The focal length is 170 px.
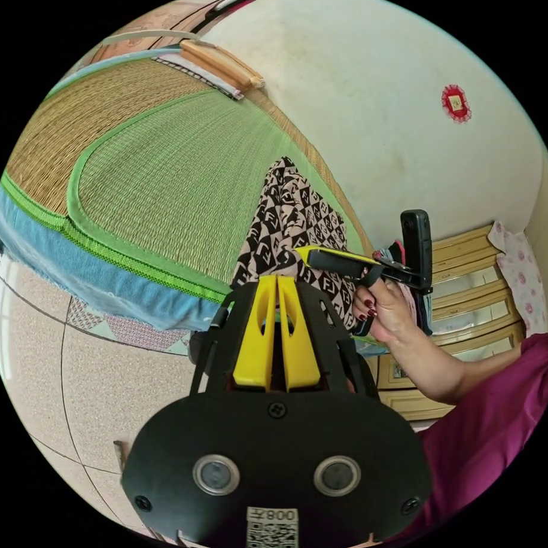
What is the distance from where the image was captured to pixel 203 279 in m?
0.20

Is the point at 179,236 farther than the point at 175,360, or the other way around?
the point at 175,360

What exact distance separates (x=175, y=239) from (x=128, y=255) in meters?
0.06

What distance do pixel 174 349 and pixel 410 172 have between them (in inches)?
76.78

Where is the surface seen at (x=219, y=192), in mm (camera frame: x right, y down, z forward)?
(-97, -146, 272)

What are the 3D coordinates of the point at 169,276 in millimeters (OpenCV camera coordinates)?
(-122, 1, 174)

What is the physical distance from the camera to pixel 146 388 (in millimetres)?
481

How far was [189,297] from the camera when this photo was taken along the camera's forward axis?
0.20 meters

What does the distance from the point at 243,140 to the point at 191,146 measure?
20.2 centimetres

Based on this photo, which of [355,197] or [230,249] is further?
[355,197]

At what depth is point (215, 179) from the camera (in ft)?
0.89

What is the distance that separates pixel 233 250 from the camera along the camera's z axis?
0.848 feet

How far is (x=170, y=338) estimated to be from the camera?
2.097ft

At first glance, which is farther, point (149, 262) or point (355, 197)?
point (355, 197)

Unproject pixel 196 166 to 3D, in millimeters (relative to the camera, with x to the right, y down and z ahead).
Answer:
(-136, -189, 243)

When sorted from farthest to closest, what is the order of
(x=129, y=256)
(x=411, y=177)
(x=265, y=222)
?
(x=411, y=177)
(x=265, y=222)
(x=129, y=256)

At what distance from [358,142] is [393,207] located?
762 millimetres

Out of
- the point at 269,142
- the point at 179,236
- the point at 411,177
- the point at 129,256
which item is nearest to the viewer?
the point at 129,256

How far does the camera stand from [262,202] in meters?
0.32

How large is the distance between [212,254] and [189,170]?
0.15 m

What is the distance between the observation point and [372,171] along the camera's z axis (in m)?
1.03

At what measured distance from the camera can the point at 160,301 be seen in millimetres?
188

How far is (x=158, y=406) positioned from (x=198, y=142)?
942mm
